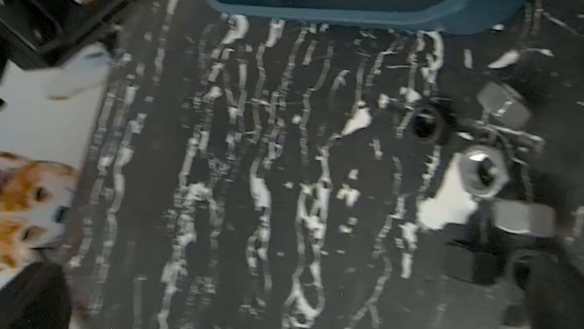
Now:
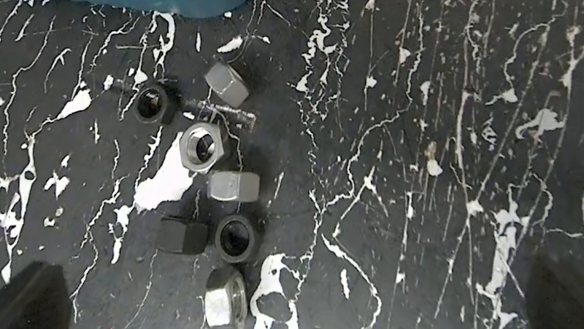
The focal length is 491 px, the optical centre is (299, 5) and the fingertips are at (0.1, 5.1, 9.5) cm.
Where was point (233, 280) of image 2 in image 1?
[531, 322]
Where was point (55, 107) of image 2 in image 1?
[340, 123]
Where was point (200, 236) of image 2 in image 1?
[489, 267]
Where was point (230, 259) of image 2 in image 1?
[524, 297]
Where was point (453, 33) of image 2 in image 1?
out of view
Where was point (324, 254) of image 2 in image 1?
out of view
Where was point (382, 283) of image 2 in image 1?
out of view
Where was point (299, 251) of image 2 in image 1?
out of view
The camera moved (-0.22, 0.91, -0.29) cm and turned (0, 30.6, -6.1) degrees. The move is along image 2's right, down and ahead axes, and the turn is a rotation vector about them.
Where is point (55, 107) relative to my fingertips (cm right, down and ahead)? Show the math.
Match in image 1: (340, 123)
Lens distortion: small, but non-square pixels can throw off triangulation
Estimated depth ~ 29.5 cm
Right of the camera ~ -14.7 cm
Down from the camera ~ 5.7 cm
From the fingertips = (right, down, depth) - fingertips = (-14.7, 5.7, 29.5) - (0.1, 5.1, 9.5) = (-14.8, 0.6, 20.0) cm
Would the fingertips close on that exact spot? no
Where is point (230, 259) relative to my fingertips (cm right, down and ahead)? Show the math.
Match in image 1: (524, 297)
Lens distortion: small, but non-square pixels can throw off triangulation
Estimated depth ~ 23.4 cm
Right of the camera ~ -3.3 cm
Down from the camera ~ 11.3 cm
From the fingertips = (right, down, depth) - fingertips = (-3.3, 11.3, 23.4) - (0.1, 5.1, 9.5) = (-3.4, 6.2, 13.9) cm
Would the fingertips close on that exact spot? no
